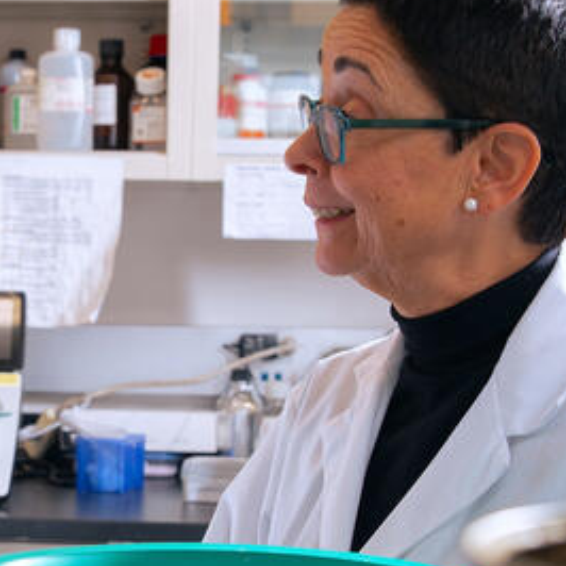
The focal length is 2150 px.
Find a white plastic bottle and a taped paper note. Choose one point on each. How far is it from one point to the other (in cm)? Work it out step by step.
White plastic bottle: pixel (67, 94), depth ≈ 317.7 cm
Taped paper note: pixel (56, 235), depth ≈ 327.4 cm
Difference in the image plane ≈ 20.9 cm
Depth difference = 327.4 - 317.7 = 9.7 cm
Straight-line distance = √(difference in the image plane² + depth difference²) = √(20.9² + 9.7²) = 23.0 cm
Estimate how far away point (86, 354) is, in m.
3.37
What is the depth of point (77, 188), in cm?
325.0
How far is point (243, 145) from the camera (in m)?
3.16
